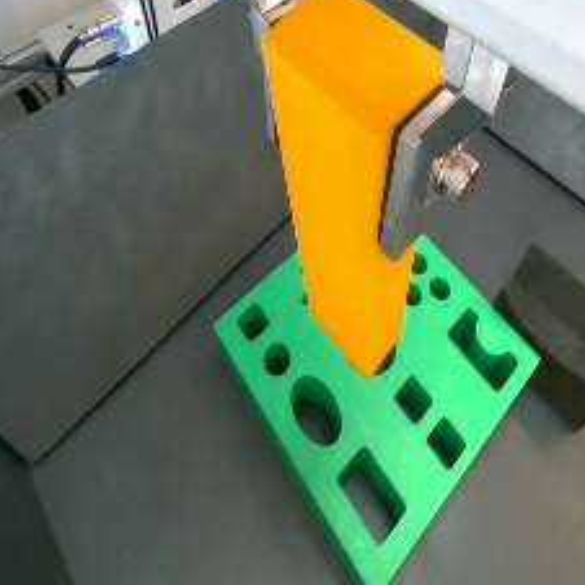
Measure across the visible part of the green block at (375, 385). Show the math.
Actual size ≈ 22.6 cm
Edges: (291, 461), (478, 293)
Size in pixels = √((478 - 291)² + (461 - 293)²) = 251 px
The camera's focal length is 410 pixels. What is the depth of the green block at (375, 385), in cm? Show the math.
Depth = focal length × actual size / size in pixels = 410 × 22.6 / 251 = 36.9 cm
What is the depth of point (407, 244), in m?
0.14
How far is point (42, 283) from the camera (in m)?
0.38
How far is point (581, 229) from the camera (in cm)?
52.9
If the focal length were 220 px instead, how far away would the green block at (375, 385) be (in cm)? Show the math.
Depth = focal length × actual size / size in pixels = 220 × 22.6 / 251 = 19.8 cm
